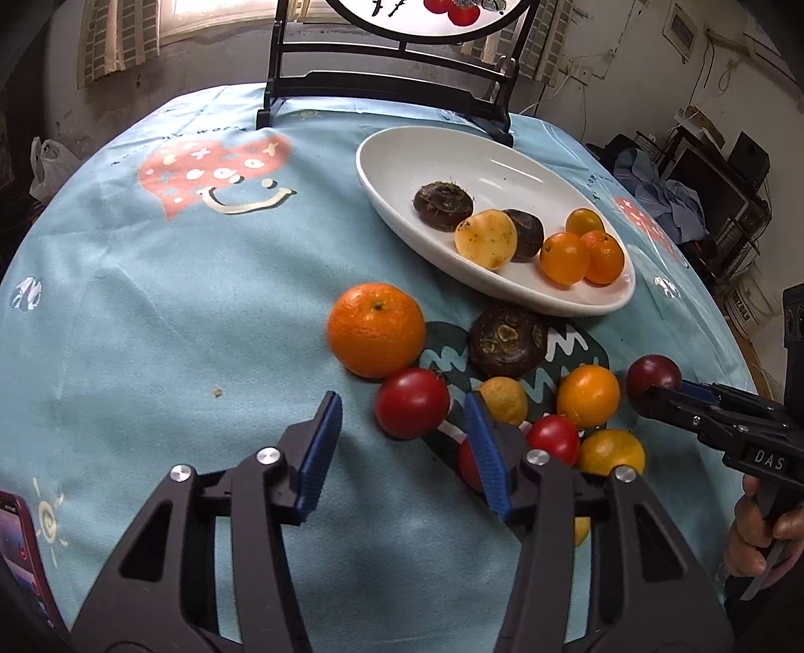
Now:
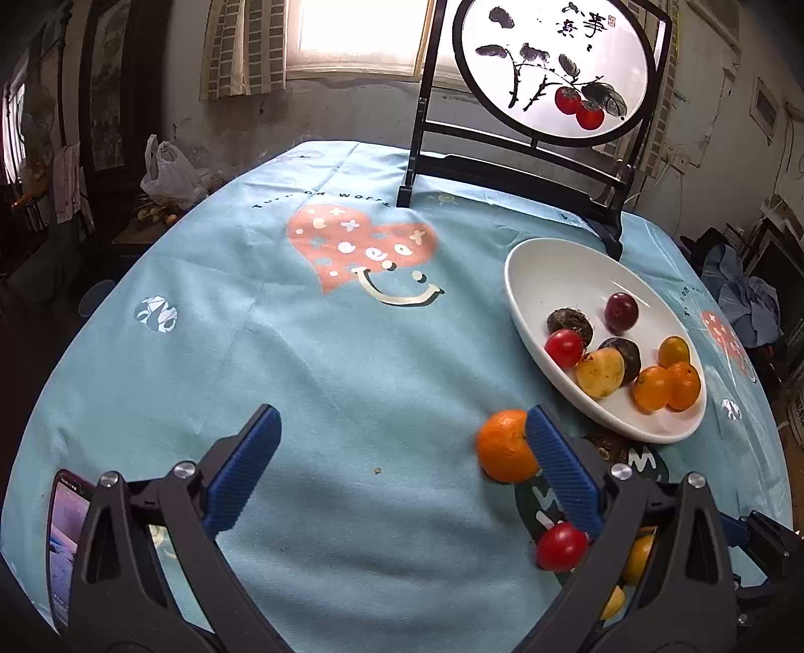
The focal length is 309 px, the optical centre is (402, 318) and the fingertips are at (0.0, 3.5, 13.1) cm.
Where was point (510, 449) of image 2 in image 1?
[360, 324]
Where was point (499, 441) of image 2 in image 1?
[345, 319]
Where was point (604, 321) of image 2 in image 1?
[492, 199]
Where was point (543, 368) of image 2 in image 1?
[413, 244]
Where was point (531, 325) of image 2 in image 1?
[394, 204]
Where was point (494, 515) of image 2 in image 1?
[373, 429]
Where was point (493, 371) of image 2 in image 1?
[350, 257]
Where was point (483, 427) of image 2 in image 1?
[328, 313]
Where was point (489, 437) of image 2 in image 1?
[334, 319]
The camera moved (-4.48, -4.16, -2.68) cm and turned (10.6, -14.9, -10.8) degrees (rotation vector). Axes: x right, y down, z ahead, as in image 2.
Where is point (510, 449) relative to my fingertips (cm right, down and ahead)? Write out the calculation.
In image 1: (360, 324)
Lens distortion: too large to triangulate
Estimated depth ≈ 15.0 cm
Right of the camera ≈ 5.9 cm
Down from the camera ≈ 7.1 cm
Offset = (right, down, depth) − fingertips = (5.9, 7.1, 15.0) − (0.0, 3.5, 13.1) = (5.9, 3.6, 1.9) cm
Between the fingers? no
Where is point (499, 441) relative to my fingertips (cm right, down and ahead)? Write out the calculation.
In image 1: (345, 319)
Lens distortion: too large to triangulate
Estimated depth ≈ 15.4 cm
Right of the camera ≈ 5.3 cm
Down from the camera ≈ 6.7 cm
Offset = (right, down, depth) − fingertips = (5.3, 6.7, 15.4) − (0.0, 3.5, 13.1) = (5.3, 3.2, 2.3) cm
Between the fingers? no
